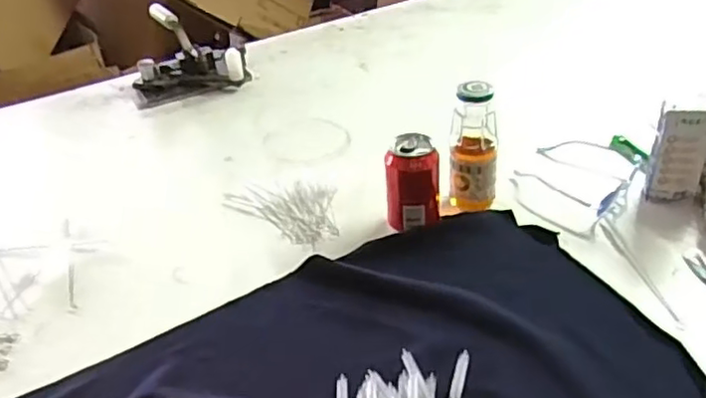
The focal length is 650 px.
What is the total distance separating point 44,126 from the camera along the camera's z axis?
1.076 m

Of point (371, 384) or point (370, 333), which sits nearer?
point (371, 384)

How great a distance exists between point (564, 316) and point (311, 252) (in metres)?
0.291

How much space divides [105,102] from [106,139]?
0.293 feet

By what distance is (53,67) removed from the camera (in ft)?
5.528

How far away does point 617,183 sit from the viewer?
31.77 inches

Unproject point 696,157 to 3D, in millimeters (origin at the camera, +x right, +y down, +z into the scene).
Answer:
(405, -49, 772)

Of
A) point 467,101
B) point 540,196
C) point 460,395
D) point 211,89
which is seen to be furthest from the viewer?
point 211,89

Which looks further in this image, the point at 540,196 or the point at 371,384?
the point at 540,196

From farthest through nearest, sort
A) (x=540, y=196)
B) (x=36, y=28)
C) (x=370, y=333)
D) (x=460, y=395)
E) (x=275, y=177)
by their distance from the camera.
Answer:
(x=36, y=28) > (x=275, y=177) > (x=540, y=196) > (x=370, y=333) > (x=460, y=395)

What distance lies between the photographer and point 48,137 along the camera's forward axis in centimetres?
106.4

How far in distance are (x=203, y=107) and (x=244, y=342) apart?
554 mm

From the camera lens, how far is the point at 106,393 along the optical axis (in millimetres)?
625

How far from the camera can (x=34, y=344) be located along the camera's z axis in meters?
0.693

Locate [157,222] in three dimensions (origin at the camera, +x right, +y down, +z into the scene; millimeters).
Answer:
(-251, 30, 841)

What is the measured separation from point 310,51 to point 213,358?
0.749 meters

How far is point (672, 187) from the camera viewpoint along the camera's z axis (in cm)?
79.0

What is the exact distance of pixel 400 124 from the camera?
0.978 m

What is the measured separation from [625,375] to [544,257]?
17.6 centimetres

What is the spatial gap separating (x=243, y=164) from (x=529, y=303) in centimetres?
46.6

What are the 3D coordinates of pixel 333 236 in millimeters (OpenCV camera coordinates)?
(-24, 46, 800)

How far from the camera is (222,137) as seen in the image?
103.3 centimetres

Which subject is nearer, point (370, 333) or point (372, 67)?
point (370, 333)
